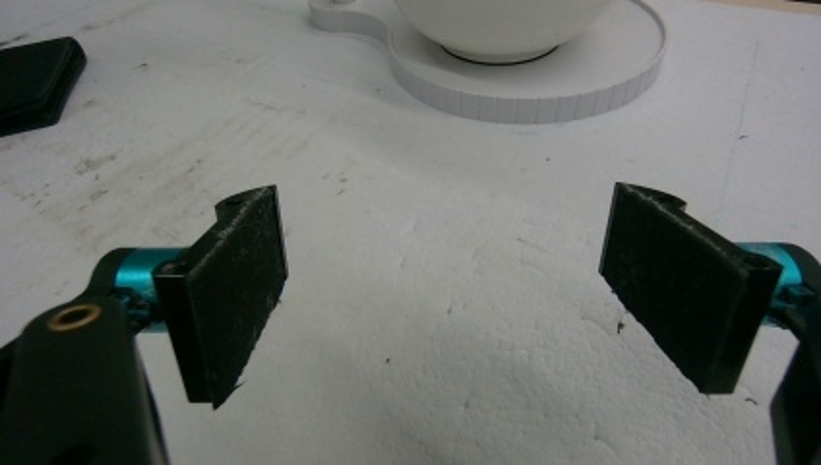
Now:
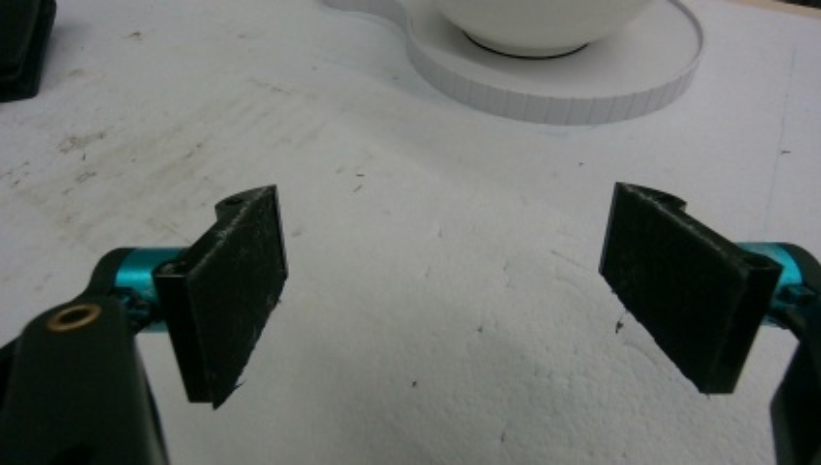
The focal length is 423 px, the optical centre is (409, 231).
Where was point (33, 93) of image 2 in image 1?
[54, 122]
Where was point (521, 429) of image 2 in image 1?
[483, 396]
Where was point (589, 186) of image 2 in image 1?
[555, 179]
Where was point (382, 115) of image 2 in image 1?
[365, 124]
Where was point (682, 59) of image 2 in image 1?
[645, 56]
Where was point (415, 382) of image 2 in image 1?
[388, 359]
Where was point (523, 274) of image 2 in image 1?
[490, 260]
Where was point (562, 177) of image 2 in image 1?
[530, 171]
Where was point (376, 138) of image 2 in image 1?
[359, 146]
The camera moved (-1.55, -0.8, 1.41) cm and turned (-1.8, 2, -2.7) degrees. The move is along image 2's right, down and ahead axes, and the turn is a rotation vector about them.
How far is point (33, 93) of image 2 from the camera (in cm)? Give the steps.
In image 1: (54, 122)
Lens distortion: small
Without the rotation = (54, 122) rotated by (1.8, -2, 2.7) degrees = (31, 86)
Parallax in y = 86 − 93 = -7 px, too small to triangulate
Depth ≈ 23.6 cm
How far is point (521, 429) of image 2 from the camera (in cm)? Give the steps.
In image 1: (483, 396)
Lens distortion: small
Without the rotation = (483, 396) rotated by (1.8, -2, 2.7) degrees = (460, 383)
Parallax in x = 460 − 521 = -61 px
Pixels from centre = 460 − 409 = 51 px
Depth = (focal length × move right − pixels from centre × move ahead) ÷ parallax = (423 × (-1.55) − 51 × 1.41) ÷ (-61) = (-655.65 − 71.91) ÷ (-61) = -727.56 ÷ (-61) = 11.9 cm
